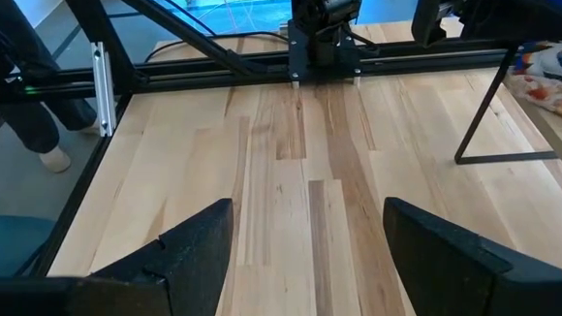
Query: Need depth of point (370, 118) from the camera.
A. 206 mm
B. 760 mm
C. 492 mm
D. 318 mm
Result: C
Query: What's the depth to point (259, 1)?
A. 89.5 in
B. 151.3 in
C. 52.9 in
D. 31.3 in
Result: D
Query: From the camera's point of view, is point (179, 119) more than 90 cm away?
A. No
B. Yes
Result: A
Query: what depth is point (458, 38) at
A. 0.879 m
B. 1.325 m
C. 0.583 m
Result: C
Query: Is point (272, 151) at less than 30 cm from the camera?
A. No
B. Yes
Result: A
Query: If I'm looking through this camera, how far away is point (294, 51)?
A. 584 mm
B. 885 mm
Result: A
